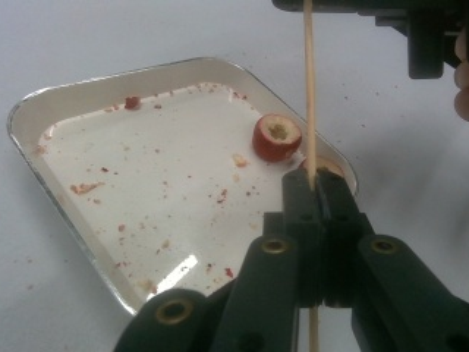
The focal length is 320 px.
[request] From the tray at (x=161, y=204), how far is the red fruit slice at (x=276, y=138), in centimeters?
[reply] About 8.2 centimeters.
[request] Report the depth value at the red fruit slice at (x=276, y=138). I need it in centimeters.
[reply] Estimated at 20.6 centimeters.
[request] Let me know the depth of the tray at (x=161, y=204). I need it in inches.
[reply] I'd say 6.4 inches.
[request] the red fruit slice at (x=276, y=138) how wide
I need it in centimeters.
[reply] Just about 2.9 centimeters.
